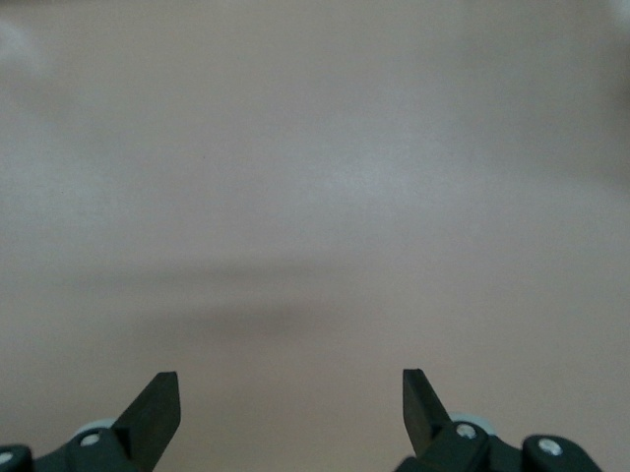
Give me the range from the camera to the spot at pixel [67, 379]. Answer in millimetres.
651 mm
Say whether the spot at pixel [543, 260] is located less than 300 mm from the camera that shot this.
no
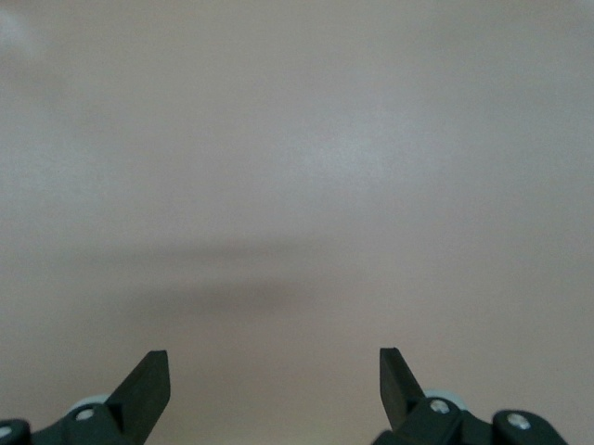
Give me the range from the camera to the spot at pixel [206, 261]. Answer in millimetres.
651 mm
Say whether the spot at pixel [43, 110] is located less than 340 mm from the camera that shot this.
no
